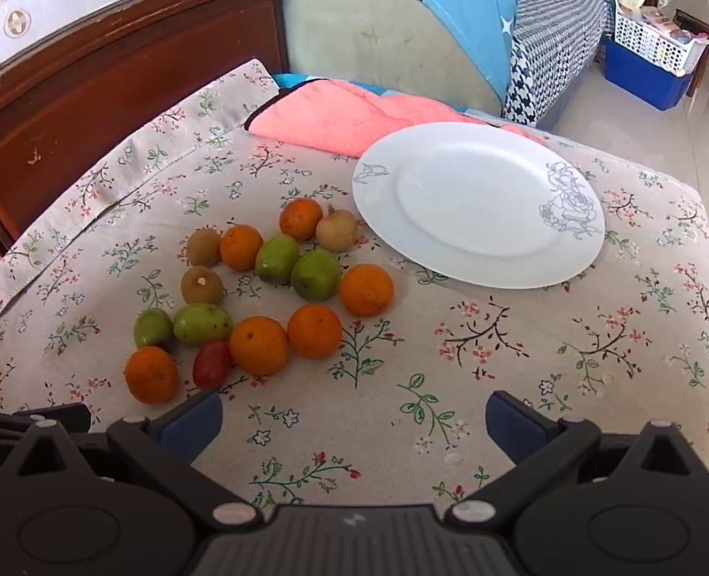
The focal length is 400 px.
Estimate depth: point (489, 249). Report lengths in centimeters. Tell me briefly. Point (489, 249) is at a depth of 27.5 centimeters.
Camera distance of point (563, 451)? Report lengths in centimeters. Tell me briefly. The distance between the lens and point (563, 451) is 7.1 centimeters.
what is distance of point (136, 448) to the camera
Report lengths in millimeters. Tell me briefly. From the viewpoint of this photo, point (136, 448) is 71 millimeters away.
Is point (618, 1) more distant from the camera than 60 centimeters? Yes.
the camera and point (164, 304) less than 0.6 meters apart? Yes.
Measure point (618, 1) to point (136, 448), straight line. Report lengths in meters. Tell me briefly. From point (618, 1) to point (136, 448) it is 1.930 meters.
